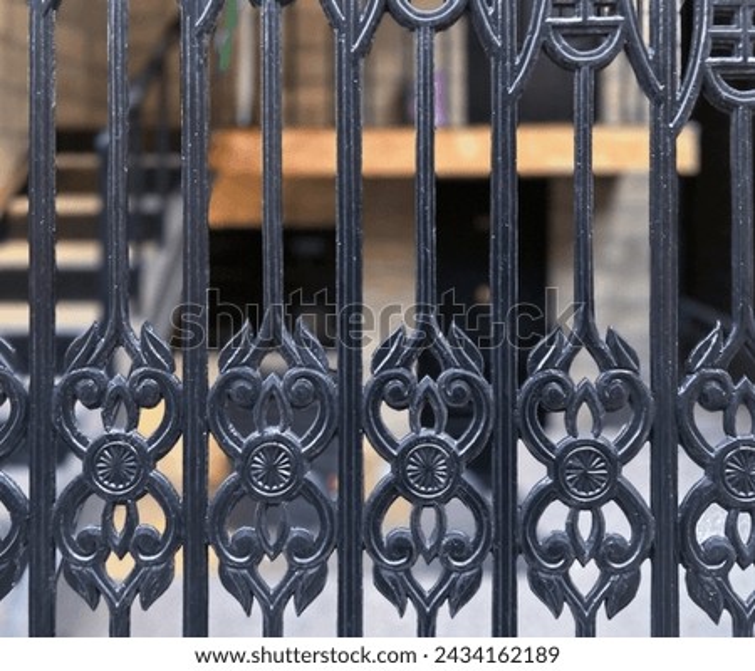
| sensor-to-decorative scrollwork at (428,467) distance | 1.4 m. |
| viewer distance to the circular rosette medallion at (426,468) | 1.4 m. |
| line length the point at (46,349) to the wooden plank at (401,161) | 3.0 m. |
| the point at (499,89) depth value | 1.4 m. |
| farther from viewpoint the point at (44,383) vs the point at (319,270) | The point at (319,270). |
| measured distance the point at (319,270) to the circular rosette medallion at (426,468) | 3.6 m. |
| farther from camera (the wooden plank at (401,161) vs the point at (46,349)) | The wooden plank at (401,161). |
